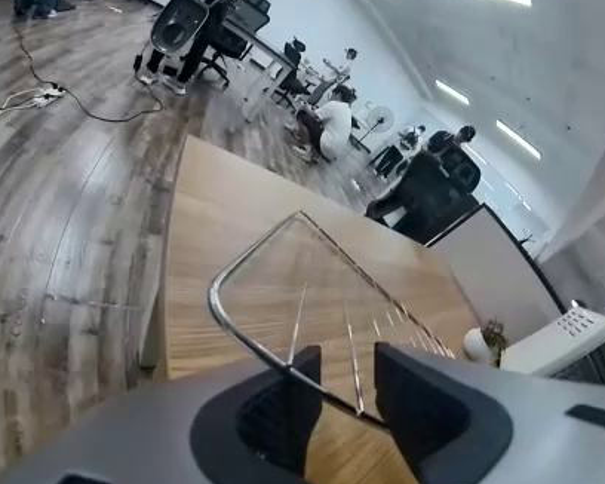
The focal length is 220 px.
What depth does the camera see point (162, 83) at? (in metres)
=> approx. 1.670 m
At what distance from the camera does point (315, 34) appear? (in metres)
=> approx. 3.220 m
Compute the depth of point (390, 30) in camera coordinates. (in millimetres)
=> approx. 3357 mm
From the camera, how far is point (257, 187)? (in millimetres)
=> approx. 250 mm
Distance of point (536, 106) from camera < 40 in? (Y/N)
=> N
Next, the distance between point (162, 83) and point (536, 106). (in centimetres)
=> approx. 525.2 cm
